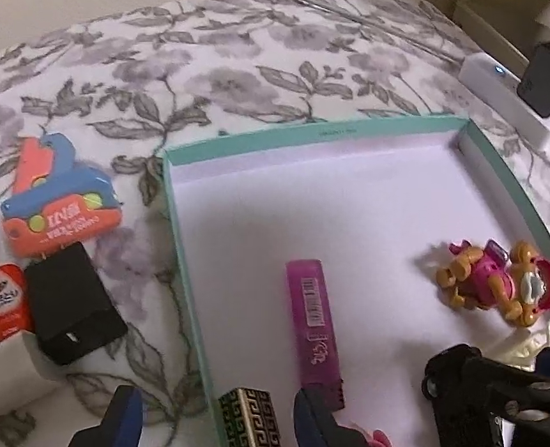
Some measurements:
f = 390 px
Looking through the camera, the surface at (53,181) is about 8.0 inches away.
The distance between the lens and the surface at (325,60) is 13.8 inches.
The surface at (243,8) sits 16.2 inches from the camera.
The surface at (388,189) sits 10.2 inches from the camera.
In camera coordinates, the surface at (223,91) has a depth of 12.2 inches.
The surface at (402,7) lies at roughly 18.4 inches from the camera.
